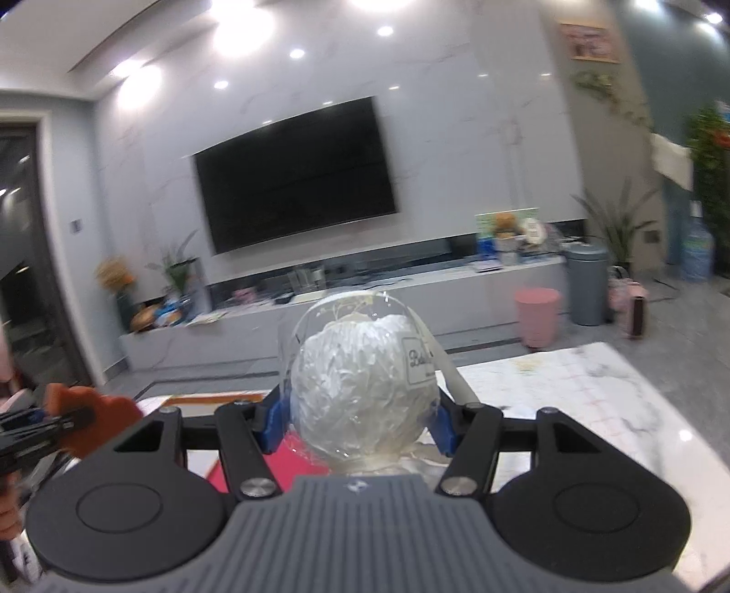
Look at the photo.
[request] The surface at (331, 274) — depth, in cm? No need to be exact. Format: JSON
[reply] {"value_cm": 205}
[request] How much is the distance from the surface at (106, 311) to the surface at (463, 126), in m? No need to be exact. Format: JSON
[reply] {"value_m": 2.84}
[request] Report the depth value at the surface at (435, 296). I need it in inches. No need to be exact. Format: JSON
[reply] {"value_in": 69}
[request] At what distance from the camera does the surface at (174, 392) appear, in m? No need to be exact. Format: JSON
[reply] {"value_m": 1.75}
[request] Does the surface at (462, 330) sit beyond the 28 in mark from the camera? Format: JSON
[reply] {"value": true}
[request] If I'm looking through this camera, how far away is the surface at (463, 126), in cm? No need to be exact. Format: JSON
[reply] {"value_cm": 167}
